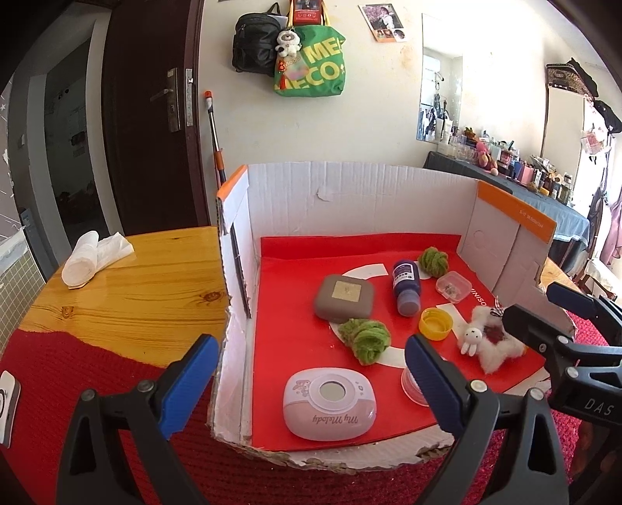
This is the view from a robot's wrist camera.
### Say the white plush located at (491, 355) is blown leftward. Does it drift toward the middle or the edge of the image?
the middle

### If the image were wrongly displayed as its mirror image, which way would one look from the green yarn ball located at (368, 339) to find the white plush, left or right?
left

